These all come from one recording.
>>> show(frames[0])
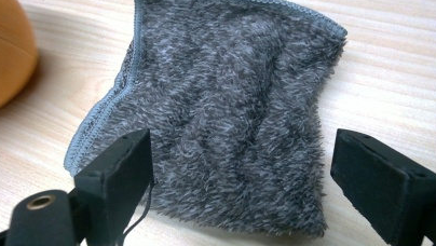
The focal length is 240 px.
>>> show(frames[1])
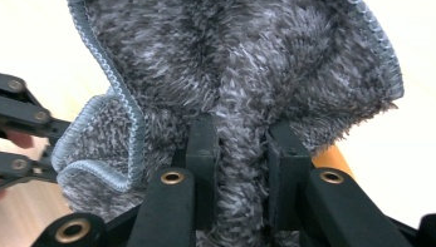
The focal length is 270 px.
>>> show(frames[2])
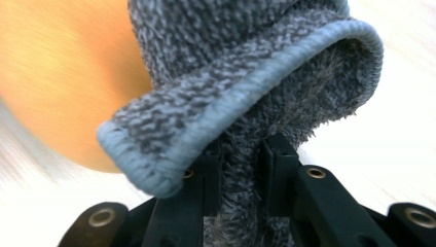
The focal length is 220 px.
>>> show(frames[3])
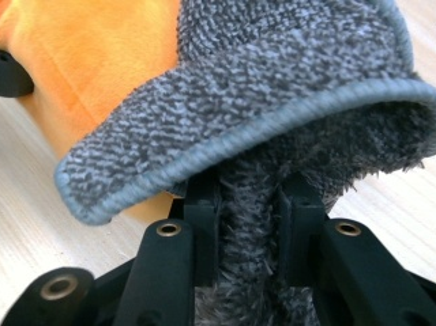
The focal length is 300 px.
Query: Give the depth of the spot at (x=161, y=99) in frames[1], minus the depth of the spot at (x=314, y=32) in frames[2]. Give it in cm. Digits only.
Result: 2.8
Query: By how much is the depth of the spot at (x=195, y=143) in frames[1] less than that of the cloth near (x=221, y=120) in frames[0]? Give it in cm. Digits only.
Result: 4.8
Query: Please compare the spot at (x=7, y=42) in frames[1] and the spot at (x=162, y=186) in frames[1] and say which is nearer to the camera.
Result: spot at (x=162, y=186) in frames[1]
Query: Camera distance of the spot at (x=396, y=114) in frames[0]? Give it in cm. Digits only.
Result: 14.1
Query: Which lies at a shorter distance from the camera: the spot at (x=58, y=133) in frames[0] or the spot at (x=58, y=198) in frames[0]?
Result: spot at (x=58, y=198) in frames[0]
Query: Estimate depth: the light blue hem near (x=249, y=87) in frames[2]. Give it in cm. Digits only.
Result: 6.1
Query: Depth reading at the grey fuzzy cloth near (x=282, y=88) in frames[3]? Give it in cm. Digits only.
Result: 6.9
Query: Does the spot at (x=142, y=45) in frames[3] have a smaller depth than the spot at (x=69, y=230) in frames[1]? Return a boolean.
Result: false
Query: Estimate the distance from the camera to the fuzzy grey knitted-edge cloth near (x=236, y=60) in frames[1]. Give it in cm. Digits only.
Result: 8.7
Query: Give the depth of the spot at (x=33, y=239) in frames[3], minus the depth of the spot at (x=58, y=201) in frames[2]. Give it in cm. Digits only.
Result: 3.9
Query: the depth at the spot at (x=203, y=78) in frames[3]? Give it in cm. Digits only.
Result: 7.3
